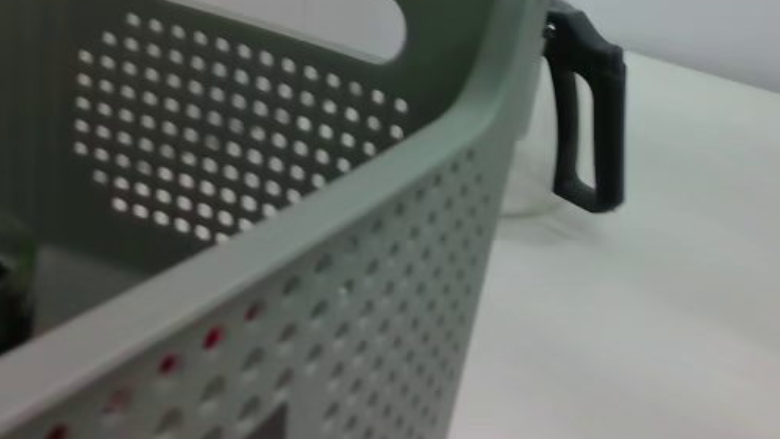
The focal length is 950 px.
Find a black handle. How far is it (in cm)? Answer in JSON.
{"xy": [576, 49], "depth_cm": 48.7}
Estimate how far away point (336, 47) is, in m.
0.354
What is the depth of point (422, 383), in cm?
27.0
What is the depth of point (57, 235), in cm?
41.5
